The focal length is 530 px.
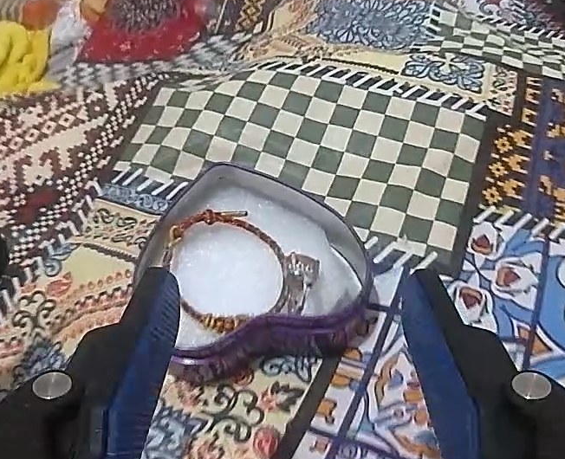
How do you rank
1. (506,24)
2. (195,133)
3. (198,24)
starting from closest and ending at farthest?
(195,133) < (506,24) < (198,24)

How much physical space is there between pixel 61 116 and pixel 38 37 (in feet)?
1.33

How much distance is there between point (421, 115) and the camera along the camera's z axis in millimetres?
297

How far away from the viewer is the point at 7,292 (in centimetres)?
26.9

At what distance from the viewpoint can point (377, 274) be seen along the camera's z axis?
0.26 metres

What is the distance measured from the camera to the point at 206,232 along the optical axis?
0.817ft

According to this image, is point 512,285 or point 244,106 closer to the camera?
point 512,285

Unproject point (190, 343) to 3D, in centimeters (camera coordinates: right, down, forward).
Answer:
(-3.6, 4.5, 20.6)

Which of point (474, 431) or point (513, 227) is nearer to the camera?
point (474, 431)

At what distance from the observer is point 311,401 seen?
8.63 inches

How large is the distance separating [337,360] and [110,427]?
6.55 inches

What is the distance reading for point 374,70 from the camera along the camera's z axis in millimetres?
319

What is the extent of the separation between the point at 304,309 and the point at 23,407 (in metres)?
0.15

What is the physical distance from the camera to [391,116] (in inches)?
11.82

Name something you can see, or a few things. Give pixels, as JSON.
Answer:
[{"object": "braided red-and-gold bracelet", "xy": [229, 271]}, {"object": "silver ring", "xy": [301, 271]}]

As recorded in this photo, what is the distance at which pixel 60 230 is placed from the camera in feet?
1.00

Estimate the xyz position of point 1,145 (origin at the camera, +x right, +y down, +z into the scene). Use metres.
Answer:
(-0.202, -0.055, 0.343)

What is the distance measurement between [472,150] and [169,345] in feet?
0.75
